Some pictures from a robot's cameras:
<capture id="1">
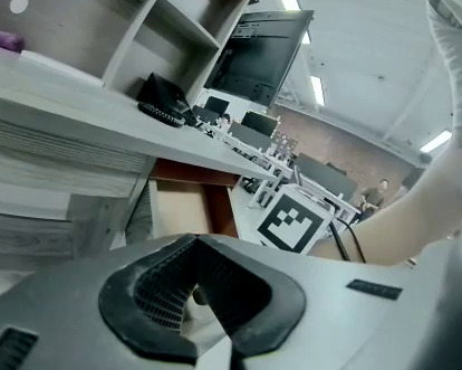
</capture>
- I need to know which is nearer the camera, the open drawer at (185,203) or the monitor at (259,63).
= open drawer
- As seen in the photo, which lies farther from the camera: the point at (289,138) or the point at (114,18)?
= point at (289,138)
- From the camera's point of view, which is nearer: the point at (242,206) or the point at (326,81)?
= point at (242,206)
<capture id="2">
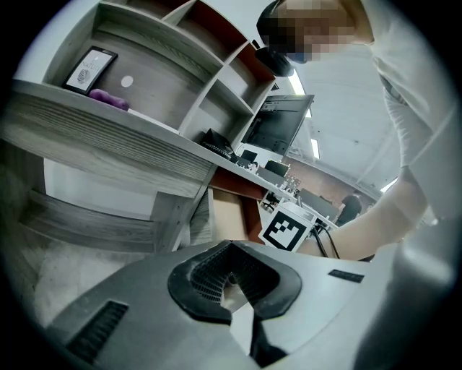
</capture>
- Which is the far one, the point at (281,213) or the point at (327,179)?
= point at (327,179)
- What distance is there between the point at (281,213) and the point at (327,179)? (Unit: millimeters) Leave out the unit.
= 5493
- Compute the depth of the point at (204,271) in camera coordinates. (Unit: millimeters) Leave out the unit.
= 68
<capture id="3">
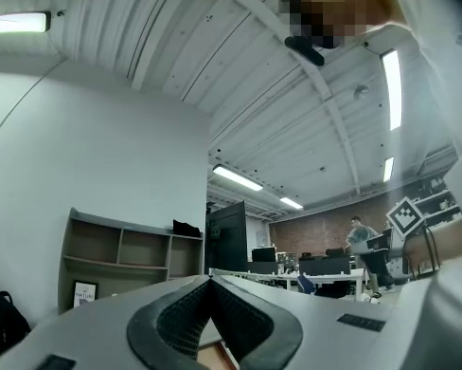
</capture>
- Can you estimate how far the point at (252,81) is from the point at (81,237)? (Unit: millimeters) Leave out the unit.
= 2141
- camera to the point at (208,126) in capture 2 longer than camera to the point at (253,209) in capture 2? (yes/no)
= yes
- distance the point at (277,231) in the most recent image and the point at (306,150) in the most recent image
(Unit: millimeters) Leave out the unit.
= 3963
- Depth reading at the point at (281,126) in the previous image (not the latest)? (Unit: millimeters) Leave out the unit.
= 891
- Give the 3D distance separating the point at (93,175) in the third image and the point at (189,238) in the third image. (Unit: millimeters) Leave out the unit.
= 809
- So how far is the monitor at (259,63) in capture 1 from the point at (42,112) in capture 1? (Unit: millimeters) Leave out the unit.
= 1113
